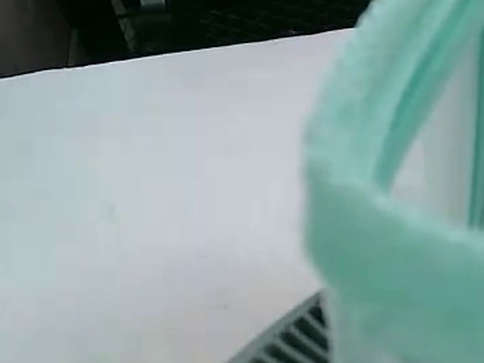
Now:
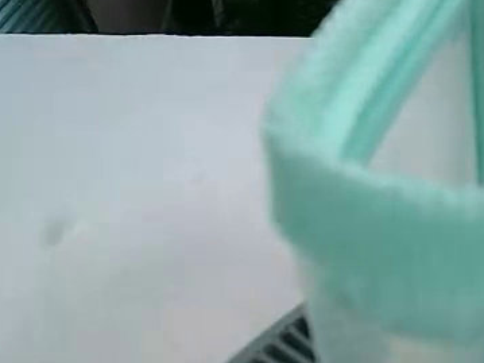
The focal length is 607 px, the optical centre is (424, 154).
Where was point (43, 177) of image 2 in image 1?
out of view
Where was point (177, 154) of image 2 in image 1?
[85, 189]
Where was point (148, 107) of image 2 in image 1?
[49, 145]
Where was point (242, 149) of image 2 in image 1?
[153, 172]
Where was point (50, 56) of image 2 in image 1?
out of view
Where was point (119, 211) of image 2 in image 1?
[30, 257]
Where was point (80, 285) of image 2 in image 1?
out of view
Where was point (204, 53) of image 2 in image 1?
[102, 80]
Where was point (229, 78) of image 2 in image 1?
[132, 102]
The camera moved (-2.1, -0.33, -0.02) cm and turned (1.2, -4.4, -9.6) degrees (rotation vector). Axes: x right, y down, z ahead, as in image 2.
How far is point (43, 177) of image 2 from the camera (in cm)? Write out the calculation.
Match in image 1: out of view, so can't triangulate
Depth: about 35.3 cm
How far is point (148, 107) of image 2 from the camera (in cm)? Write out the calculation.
Match in image 1: (49, 145)
Lens distortion: small
Corrected for the turn = (49, 145) rotated by (-1.2, 4.4, 9.6) degrees = (116, 102)
Shift in x = 116 - 148 = -32 px
Pixels from centre = 116 - 424 = -308 px
Depth = (focal length * move right - pixels from centre * move ahead) / shift = (607 * (-2.1) - (-308) * (-0.02)) / (-32) = (-1274.7 - 6.16) / (-32) = -1280.86 / (-32) = 40.0 cm
